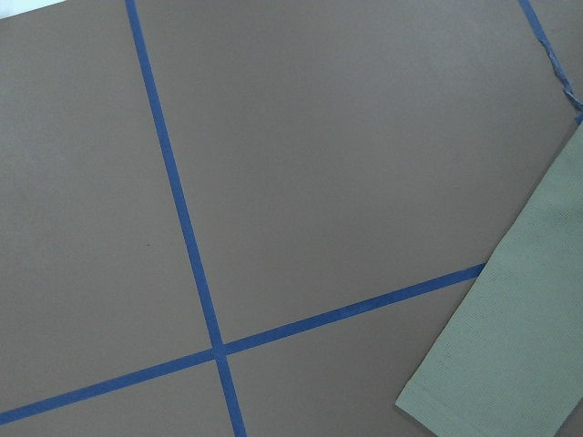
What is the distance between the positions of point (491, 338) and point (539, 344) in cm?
4.3

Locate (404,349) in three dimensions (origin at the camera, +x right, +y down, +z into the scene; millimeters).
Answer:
(100, 114, 378)

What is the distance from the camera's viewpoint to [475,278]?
389 millimetres

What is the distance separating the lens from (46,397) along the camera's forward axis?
1.231ft

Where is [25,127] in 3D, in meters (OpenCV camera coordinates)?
(-0.268, -0.095, 0.425)

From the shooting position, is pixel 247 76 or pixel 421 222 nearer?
pixel 421 222

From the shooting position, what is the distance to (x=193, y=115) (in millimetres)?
425

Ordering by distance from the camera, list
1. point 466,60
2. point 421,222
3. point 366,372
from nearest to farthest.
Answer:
point 366,372 → point 421,222 → point 466,60

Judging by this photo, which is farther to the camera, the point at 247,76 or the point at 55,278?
the point at 247,76

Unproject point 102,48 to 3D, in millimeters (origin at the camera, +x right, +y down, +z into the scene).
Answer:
(-197, -180, 441)

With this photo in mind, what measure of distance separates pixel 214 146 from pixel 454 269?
0.842 ft

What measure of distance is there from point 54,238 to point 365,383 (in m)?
0.319

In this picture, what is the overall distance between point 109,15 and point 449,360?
483 mm

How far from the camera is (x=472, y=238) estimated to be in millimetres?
396

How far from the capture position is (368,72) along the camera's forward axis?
1.413 ft

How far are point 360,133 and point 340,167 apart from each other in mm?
40

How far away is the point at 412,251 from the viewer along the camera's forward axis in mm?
395

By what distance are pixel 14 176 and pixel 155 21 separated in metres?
0.213

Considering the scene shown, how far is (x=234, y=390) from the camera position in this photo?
374 mm

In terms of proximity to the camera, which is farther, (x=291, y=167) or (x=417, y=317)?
(x=291, y=167)

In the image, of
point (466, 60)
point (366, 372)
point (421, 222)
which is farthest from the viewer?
point (466, 60)

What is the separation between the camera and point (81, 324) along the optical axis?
38.7cm

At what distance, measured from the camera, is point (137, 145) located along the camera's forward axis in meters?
0.419
